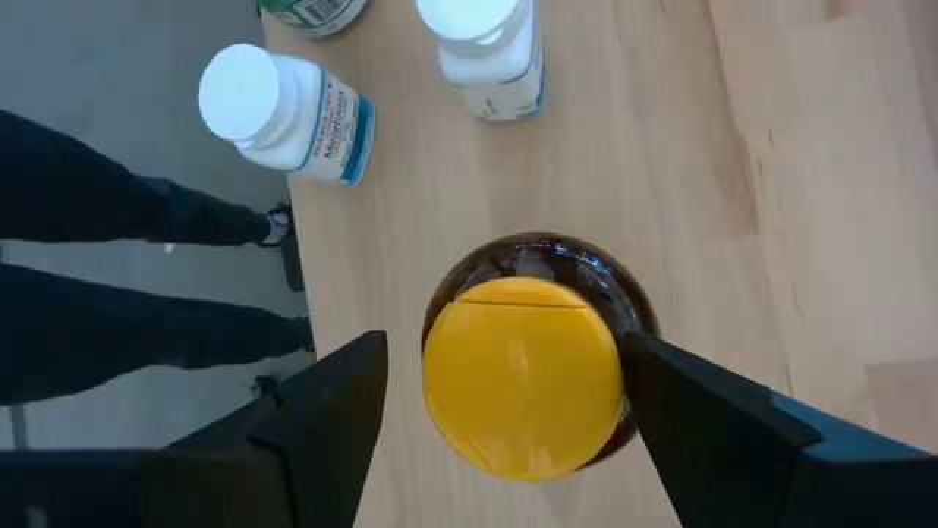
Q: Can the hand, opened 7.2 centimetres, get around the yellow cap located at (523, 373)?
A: yes
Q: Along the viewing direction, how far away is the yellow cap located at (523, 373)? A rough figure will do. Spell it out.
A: ten centimetres
